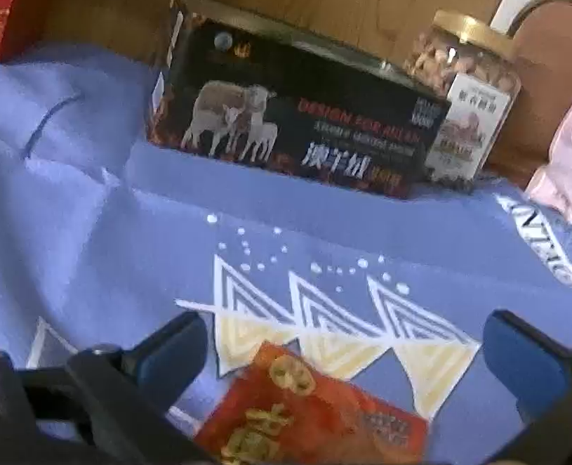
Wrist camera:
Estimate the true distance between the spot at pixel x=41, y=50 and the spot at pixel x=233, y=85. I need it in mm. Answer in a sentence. I get 191 mm.
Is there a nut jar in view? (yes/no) yes
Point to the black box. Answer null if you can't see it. x=297, y=122
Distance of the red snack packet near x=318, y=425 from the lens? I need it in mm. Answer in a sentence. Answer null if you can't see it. The red snack packet near x=318, y=425 sits about 164 mm away.
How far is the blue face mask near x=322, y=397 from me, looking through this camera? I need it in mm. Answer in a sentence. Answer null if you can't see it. null
